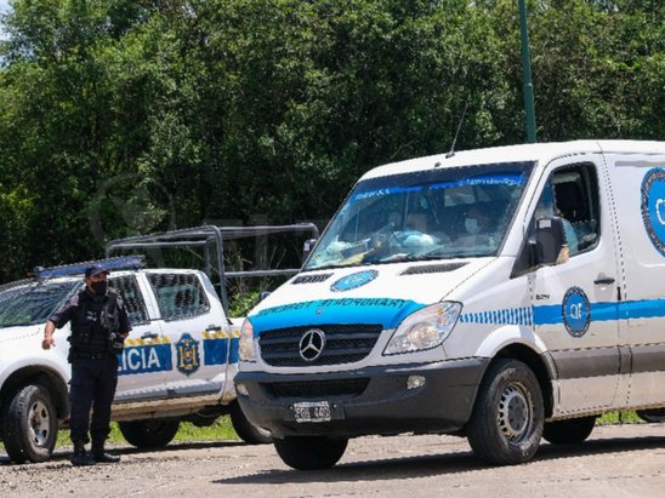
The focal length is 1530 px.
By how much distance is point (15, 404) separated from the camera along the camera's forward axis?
14.3 metres

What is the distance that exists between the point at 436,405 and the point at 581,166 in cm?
268

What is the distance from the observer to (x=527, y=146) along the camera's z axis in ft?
39.6

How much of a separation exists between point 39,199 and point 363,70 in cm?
1213

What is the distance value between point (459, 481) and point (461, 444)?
4.98m

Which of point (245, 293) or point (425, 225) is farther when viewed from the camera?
point (245, 293)

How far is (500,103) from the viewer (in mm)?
41265

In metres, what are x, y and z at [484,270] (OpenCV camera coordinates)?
(1.07, 0.15, 10.81)

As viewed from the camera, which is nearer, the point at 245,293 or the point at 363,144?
the point at 245,293

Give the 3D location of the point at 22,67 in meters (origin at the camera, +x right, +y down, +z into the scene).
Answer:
(-9.07, -5.33, 45.01)

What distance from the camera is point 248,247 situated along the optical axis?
140 ft

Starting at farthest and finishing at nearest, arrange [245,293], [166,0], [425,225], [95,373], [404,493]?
[166,0]
[245,293]
[95,373]
[425,225]
[404,493]

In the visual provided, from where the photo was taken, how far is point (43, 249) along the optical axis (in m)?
48.0

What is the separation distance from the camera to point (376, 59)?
133ft

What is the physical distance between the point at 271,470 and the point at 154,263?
3061 centimetres

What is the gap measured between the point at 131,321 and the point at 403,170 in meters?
4.57

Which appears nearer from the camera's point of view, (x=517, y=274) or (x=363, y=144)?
(x=517, y=274)

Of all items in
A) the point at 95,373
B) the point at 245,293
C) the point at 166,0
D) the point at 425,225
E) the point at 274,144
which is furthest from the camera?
the point at 166,0

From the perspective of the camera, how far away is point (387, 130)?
40.4 metres

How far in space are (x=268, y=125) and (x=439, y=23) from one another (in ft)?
17.7

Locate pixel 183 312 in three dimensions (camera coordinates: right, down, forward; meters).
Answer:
(-1.58, 0.67, 16.28)

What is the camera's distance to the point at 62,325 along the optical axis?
45.3ft

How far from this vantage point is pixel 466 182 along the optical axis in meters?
11.7
